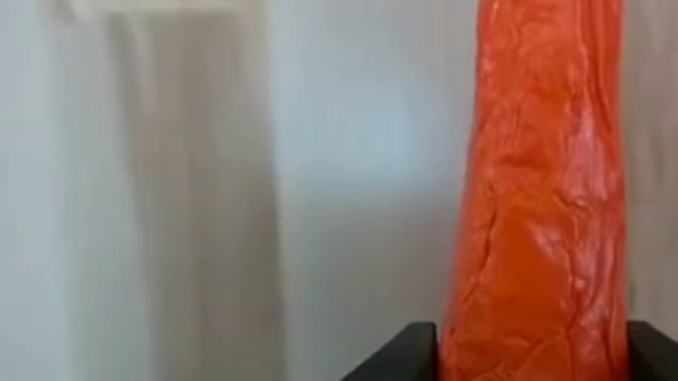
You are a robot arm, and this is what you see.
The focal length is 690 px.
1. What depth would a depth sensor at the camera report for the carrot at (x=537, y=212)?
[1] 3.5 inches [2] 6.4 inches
1
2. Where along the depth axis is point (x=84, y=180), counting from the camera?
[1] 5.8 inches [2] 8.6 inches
1
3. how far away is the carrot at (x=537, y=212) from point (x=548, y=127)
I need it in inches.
0.5 inches
